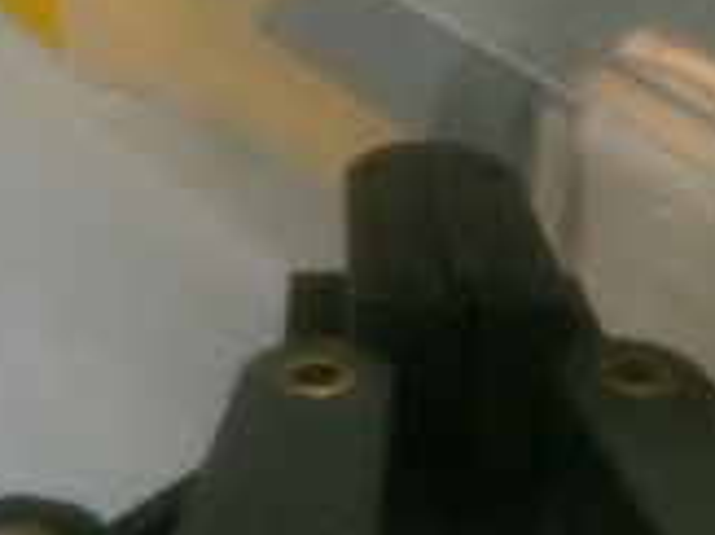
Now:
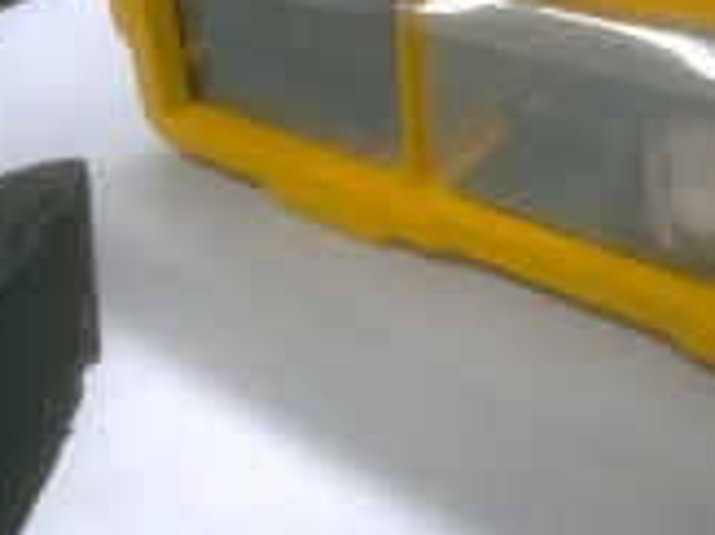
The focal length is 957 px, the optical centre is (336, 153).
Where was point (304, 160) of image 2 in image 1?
out of view
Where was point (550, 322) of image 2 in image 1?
hidden
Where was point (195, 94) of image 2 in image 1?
out of view
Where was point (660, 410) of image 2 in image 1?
hidden
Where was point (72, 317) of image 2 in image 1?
on the gripper
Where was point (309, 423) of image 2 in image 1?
out of view
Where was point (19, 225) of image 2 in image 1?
on the gripper
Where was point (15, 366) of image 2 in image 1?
on the gripper
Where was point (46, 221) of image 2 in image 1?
on the gripper
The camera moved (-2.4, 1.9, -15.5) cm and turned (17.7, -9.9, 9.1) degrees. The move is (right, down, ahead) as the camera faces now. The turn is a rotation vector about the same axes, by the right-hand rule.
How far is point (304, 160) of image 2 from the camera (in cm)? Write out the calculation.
Match in image 1: out of view, so can't triangulate
Depth by eye ≈ 36.3 cm
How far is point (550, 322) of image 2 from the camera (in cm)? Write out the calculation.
Match in image 1: hidden, so can't triangulate
Depth by eye ≈ 30.9 cm
